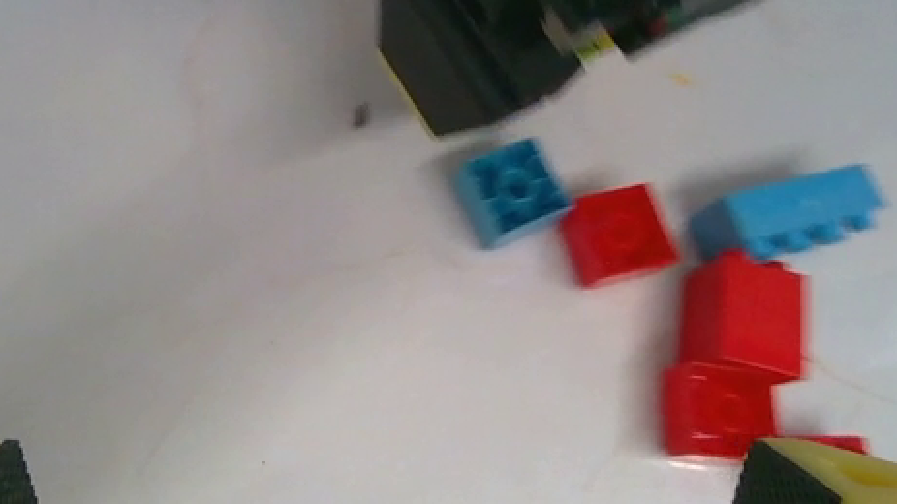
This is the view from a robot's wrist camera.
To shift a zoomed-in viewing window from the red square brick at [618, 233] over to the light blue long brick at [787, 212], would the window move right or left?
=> right
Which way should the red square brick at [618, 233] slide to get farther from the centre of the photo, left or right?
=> right
